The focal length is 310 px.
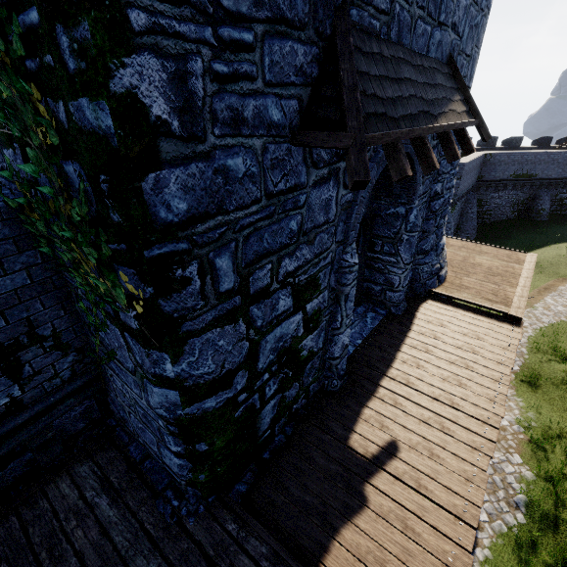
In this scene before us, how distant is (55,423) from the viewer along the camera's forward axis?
190 inches

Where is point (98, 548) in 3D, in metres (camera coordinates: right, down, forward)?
(-2.32, 3.33, 3.86)

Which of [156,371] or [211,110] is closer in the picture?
[211,110]

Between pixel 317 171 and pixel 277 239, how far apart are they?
1.02m

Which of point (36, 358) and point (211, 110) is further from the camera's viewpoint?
point (36, 358)

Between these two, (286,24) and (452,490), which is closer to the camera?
(286,24)

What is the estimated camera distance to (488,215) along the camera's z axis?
3449cm

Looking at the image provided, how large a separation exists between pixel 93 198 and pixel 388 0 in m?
4.29

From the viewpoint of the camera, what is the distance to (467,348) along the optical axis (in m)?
7.30

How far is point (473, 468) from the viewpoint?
4835mm

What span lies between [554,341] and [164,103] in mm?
20250

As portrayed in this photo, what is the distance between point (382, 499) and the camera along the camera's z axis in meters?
4.45

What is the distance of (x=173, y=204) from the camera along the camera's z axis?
247 centimetres

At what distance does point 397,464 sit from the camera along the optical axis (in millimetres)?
4892

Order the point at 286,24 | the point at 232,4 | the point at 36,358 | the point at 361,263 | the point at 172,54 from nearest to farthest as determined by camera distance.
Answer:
the point at 172,54
the point at 232,4
the point at 286,24
the point at 36,358
the point at 361,263

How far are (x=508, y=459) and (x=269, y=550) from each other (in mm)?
10641

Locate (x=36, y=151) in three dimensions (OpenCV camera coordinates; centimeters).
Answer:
(-200, -107, 255)

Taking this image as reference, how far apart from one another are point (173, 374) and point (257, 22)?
3.22 m

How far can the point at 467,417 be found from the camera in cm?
564

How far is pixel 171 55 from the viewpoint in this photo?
6.98 ft

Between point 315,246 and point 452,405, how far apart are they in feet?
13.8

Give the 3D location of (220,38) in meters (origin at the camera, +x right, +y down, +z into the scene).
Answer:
(-0.47, -1.82, 2.37)

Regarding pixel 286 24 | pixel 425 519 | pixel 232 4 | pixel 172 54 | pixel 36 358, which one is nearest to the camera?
pixel 172 54
